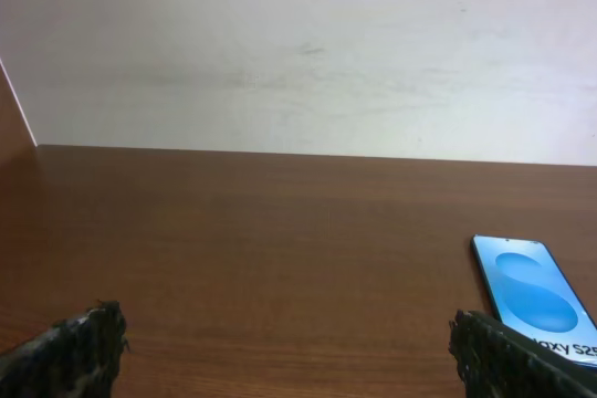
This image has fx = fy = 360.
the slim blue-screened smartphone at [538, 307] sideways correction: 21.4 centimeters right
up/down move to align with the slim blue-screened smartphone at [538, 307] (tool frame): 14.9 centimeters down
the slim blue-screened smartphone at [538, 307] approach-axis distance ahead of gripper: 16.7 centimeters
